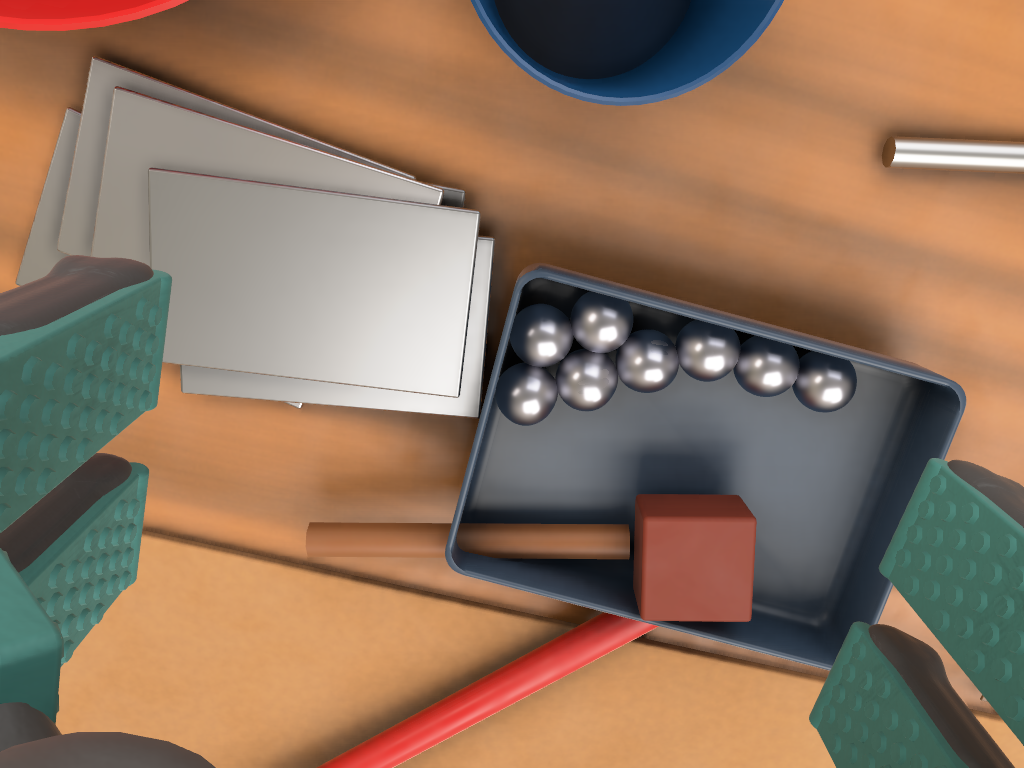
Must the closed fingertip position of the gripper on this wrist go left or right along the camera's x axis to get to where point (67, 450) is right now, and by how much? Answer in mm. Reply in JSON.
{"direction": "left", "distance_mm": 52}

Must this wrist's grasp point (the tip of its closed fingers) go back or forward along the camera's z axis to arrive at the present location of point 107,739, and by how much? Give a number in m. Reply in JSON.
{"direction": "back", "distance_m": 0.087}

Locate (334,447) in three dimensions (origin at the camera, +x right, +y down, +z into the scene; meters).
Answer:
(-0.081, 0.029, 0.380)

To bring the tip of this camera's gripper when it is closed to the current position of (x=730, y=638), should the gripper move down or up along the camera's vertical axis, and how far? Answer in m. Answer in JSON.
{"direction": "down", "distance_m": 0.085}

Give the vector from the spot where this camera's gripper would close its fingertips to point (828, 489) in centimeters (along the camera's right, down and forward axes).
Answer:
(13.7, 2.6, 23.7)

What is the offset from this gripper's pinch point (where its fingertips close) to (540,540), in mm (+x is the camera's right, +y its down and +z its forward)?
(10, 47, 229)

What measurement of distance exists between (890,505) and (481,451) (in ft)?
0.57

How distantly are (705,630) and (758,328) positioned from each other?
0.13 m

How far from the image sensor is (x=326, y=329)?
13.47 inches

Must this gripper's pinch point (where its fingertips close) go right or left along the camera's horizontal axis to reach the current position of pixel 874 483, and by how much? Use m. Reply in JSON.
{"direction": "right", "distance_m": 0.157}

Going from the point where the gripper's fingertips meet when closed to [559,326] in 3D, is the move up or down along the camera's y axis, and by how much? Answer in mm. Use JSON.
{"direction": "up", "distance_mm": 43}

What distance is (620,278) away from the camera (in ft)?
1.16

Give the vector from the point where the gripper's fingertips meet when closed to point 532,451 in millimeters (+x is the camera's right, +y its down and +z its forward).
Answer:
(7, 9, 238)

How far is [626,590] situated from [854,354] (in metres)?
0.14

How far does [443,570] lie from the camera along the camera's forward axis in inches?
15.84

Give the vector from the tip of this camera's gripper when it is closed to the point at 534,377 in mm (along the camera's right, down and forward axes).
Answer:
(7, -23, 207)

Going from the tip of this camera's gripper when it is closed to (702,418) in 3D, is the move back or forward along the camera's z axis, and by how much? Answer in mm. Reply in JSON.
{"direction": "forward", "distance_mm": 232}

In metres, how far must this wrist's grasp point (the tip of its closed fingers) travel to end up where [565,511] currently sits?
0.25

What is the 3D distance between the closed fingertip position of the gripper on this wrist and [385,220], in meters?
0.22

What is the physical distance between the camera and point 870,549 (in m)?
0.36
